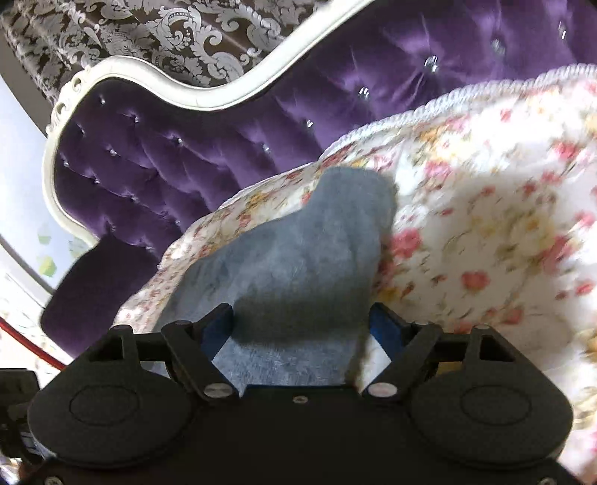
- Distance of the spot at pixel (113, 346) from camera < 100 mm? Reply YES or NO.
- YES
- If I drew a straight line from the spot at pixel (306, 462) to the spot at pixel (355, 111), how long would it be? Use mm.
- approximately 348 mm
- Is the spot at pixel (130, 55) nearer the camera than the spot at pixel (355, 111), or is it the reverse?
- the spot at pixel (355, 111)
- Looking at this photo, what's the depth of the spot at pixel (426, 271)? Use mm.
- approximately 143 mm
